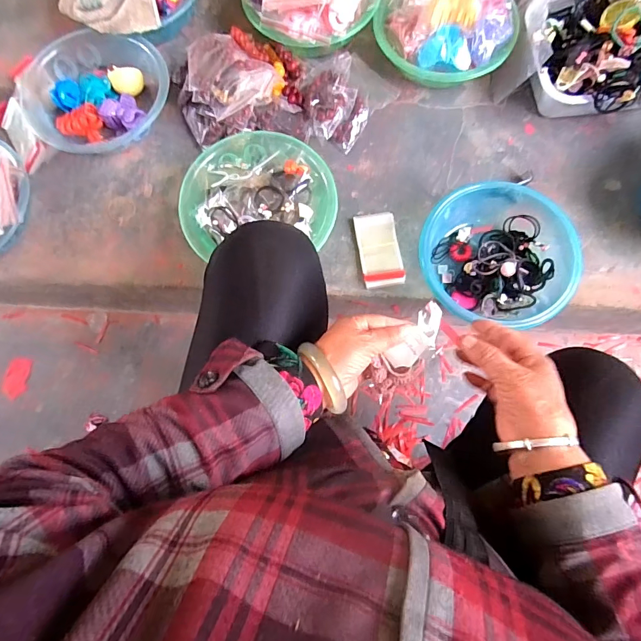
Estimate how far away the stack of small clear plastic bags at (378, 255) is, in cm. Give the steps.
Opposite edges: (372, 214), (386, 286)
Physical span: about 12.0 cm
Span in the image = sqrt((386 - 372)^2 + (286 - 214)^2) = 73 px
Focal length: about 400 px
Distance from the camera = focal length * physical span / span in the image = 400 * 12.0 / 73 = 65.8 cm
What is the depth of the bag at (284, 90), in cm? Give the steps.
Opposite edges: (178, 100), (368, 106)
Physical span: about 31.9 cm
Span in the image = sqrt((368 - 178)^2 + (106 - 100)^2) = 190 px
Distance from the camera = focal length * physical span / span in the image = 400 * 31.9 / 190 = 67.2 cm
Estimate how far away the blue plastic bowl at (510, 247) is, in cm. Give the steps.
Opposite edges: (418, 257), (583, 258)
Physical span: about 25.2 cm
Span in the image = sqrt((583 - 418)^2 + (258 - 257)^2) = 165 px
Distance from the camera = focal length * physical span / span in the image = 400 * 25.2 / 165 = 61.1 cm
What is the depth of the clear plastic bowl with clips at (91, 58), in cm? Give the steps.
Opposite edges: (16, 89), (169, 89)
Physical span: about 26.3 cm
Span in the image = 169 - 16 = 153 px
Distance from the camera = focal length * physical span / span in the image = 400 * 26.3 / 153 = 68.8 cm
